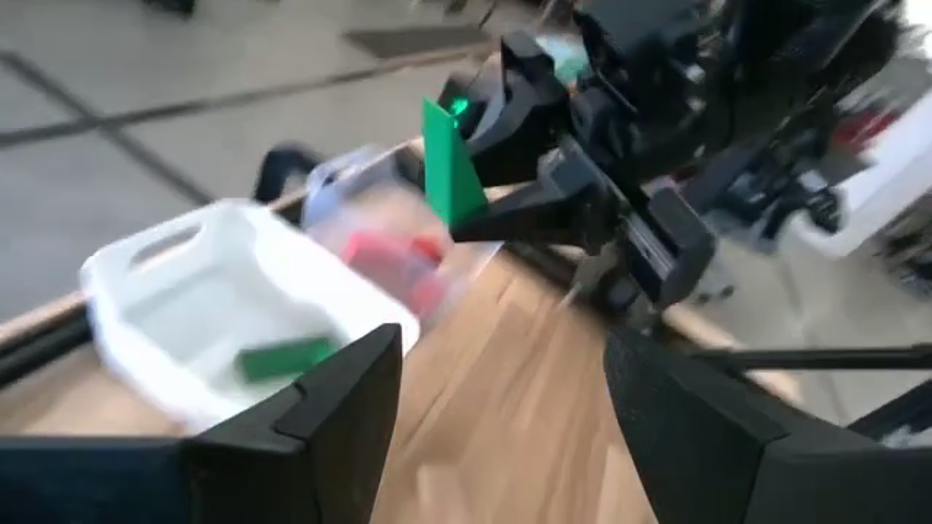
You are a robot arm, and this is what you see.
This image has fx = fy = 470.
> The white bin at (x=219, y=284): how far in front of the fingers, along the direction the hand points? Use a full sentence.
Measured along the approach axis, the fingertips are short of the white bin at (x=219, y=284) by 11.1 inches.
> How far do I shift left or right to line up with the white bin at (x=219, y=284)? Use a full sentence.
Lining my fingers up with the white bin at (x=219, y=284) takes a sideways move of 9.0 inches left.
